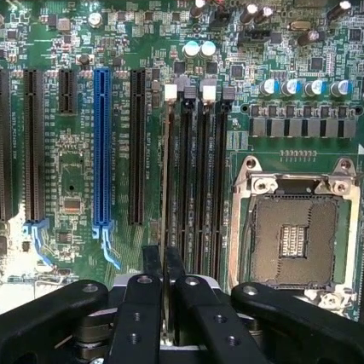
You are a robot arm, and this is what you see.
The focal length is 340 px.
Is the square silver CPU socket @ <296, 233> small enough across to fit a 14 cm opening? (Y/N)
Y.
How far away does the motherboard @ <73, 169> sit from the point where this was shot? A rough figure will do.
It's about 20 cm away.
